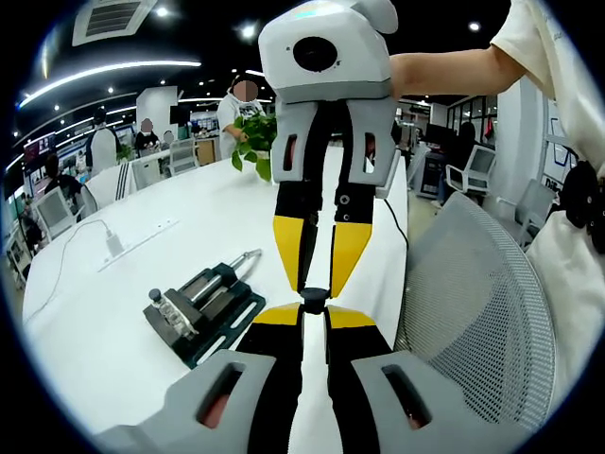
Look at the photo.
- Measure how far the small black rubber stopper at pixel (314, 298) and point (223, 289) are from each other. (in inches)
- 7.7 inches
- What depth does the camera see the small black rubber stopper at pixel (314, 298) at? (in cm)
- 11.4 centimeters
